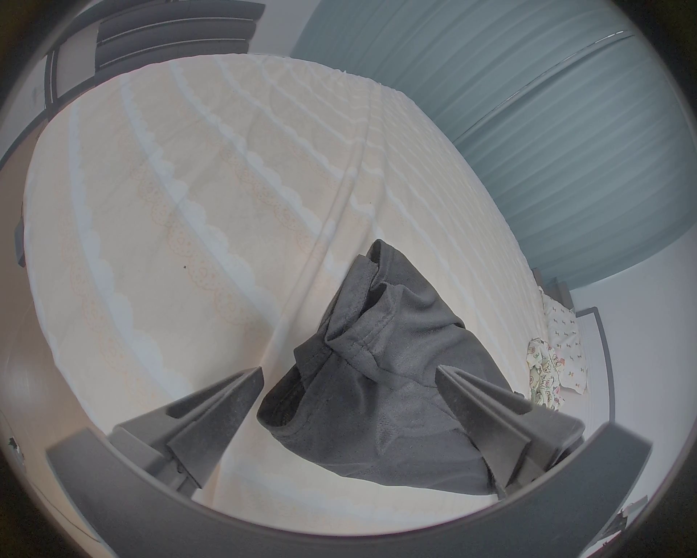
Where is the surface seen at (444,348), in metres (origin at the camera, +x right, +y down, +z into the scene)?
(0.099, 0.071, 0.173)

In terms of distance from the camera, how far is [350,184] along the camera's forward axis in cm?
20.4

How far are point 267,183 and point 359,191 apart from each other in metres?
0.105

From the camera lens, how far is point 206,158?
4.94 inches

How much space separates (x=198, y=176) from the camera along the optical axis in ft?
0.387

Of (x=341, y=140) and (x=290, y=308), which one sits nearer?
(x=290, y=308)

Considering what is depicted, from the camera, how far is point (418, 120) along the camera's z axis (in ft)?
2.038

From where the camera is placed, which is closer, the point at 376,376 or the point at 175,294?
the point at 175,294

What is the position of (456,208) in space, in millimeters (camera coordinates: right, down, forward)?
(257, -167, 393)

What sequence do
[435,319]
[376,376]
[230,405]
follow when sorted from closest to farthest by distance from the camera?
1. [230,405]
2. [376,376]
3. [435,319]

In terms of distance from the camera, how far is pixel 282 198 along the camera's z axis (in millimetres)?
155

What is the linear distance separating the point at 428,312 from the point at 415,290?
26mm

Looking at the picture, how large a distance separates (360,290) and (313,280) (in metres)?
0.037

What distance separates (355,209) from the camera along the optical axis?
0.195 m

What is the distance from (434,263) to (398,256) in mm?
104

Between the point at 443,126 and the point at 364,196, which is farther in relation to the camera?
the point at 443,126

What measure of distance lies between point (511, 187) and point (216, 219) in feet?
5.478

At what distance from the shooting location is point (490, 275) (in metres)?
0.384

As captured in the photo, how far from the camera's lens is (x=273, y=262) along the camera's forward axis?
0.132 m

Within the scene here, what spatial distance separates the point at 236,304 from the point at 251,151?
0.499 ft

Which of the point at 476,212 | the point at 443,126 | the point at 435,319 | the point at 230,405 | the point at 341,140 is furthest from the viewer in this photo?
the point at 443,126

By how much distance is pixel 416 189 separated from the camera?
30.2 cm

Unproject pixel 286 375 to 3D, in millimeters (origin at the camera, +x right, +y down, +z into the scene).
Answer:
(-37, 59, 105)
